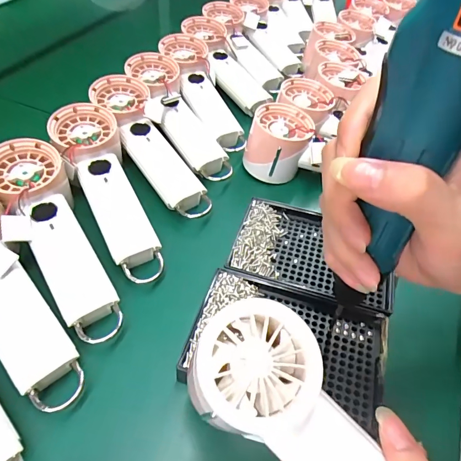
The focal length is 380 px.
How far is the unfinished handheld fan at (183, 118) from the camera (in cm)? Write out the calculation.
Edge pixels: (142, 52), (213, 181)
Physical size ≈ 16.3 cm
Size in pixels = √((213 - 142)² + (181 - 52)²) = 147 px
Distance from the camera = focal length × physical size / size in pixels = 380 × 16.3 / 147 = 42.1 cm
